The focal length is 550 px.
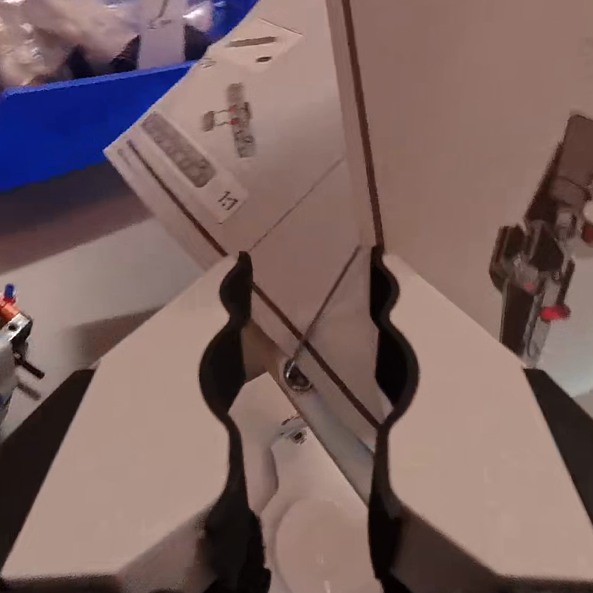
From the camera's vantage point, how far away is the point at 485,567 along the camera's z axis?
0.062m

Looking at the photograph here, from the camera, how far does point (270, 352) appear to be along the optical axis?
0.657 feet

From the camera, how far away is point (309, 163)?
0.201 metres

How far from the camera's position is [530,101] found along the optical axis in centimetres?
13.5

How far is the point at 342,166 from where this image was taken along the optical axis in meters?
0.195

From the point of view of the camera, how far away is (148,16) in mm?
361

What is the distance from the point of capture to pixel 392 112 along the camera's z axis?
14.2cm
